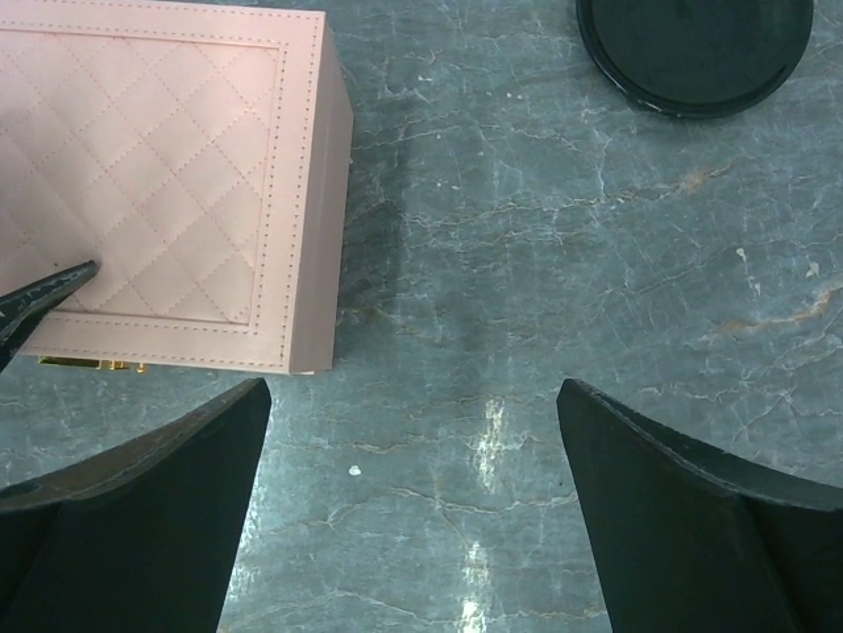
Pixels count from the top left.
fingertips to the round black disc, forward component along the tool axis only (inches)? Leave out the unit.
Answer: 10.6
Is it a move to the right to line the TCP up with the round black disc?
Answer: yes
